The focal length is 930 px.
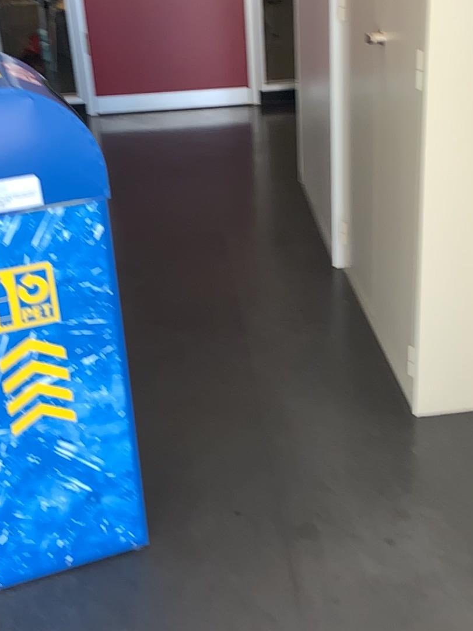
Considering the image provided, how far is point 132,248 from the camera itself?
3.74m

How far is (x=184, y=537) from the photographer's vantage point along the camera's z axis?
7.26 ft

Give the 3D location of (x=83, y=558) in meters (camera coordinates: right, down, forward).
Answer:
(-0.34, 0.55, 2.13)

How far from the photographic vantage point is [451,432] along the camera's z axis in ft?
8.24

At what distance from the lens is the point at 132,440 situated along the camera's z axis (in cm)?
232

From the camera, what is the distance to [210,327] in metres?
3.09

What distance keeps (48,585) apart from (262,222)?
7.01ft

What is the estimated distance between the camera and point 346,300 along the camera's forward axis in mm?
3222

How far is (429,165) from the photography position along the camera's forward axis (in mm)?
2242

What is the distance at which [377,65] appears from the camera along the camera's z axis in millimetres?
2605

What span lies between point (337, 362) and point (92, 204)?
128cm

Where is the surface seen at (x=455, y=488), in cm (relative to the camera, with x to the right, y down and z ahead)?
(54, 43, 229)

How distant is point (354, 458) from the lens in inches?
95.9

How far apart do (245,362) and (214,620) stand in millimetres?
1044

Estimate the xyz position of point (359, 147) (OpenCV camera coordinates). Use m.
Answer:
(0.40, -0.54, 2.97)
